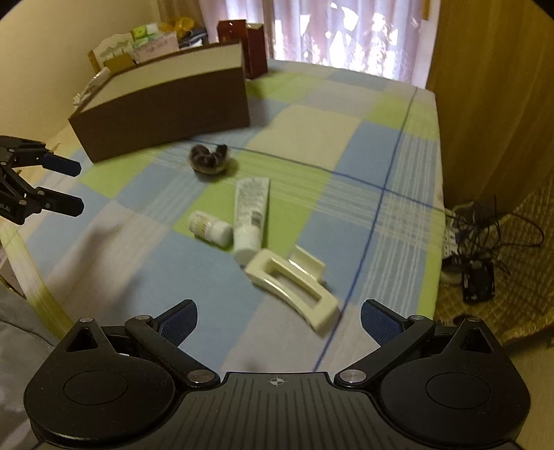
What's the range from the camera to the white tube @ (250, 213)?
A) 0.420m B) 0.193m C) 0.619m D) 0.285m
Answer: D) 0.285m
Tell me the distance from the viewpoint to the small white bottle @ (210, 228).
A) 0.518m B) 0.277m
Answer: B) 0.277m
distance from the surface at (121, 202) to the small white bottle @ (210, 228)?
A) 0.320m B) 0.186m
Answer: B) 0.186m
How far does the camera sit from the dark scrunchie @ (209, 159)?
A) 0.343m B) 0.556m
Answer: A) 0.343m
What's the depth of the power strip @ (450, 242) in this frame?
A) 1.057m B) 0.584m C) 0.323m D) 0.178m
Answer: B) 0.584m
